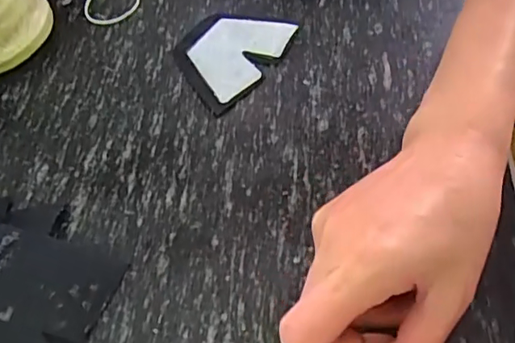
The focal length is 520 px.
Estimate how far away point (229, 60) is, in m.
0.366
